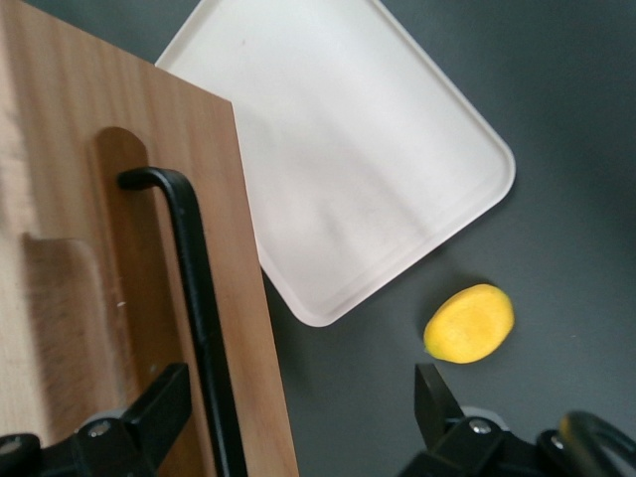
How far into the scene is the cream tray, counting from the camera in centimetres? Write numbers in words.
thirty-nine centimetres
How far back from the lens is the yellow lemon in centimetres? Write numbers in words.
thirty-three centimetres
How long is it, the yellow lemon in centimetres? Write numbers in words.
eight centimetres
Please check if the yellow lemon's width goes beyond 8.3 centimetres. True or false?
false
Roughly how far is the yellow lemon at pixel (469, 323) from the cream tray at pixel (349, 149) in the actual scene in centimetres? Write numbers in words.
twenty centimetres
